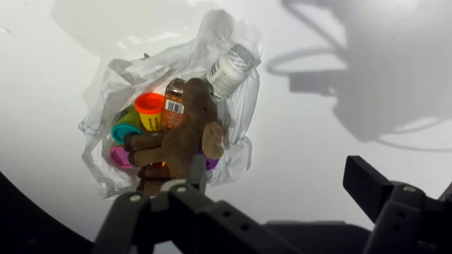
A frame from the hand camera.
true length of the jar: 8.3 cm
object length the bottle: 7.9 cm
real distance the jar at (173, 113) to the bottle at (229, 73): 11.6 cm
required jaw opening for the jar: 3.1 cm
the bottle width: 4.9 cm
